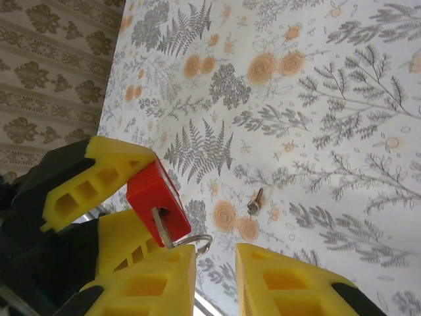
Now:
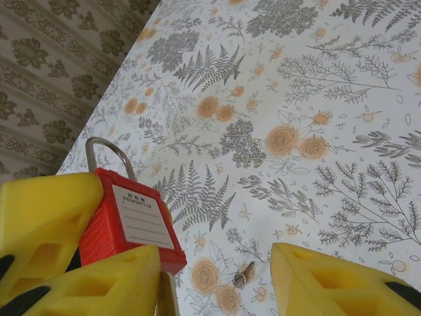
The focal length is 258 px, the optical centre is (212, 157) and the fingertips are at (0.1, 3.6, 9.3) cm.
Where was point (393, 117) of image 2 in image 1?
[360, 1]
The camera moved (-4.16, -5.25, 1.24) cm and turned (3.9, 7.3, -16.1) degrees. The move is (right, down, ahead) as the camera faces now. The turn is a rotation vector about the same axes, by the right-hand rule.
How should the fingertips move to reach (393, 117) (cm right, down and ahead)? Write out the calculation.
Same point in image 1: (360, 1)
Lens distortion: small
Without the rotation = (360, 1) rotated by (-3.9, -7.3, 16.1) degrees = (346, 71)
Shift in x = 346 − 393 = -47 px
Pixels from centre = 346 − 212 = 134 px
Depth = (focal length × move right − pixels from centre × move ahead) / shift = (258 × (-4.16) − 134 × 1.24) / (-47) = (-1073.28 − 166.16) / (-47) = -1239.44 / (-47) = 26.4 cm
Right of the camera ≈ 18.8 cm
Down from the camera ≈ -4.2 cm
From the fingertips = (right, down, depth) − fingertips = (18.8, -4.2, 26.4) − (0.1, 3.6, 9.3) = (18.7, -7.8, 17.1) cm
Would the fingertips close on that exact spot? no
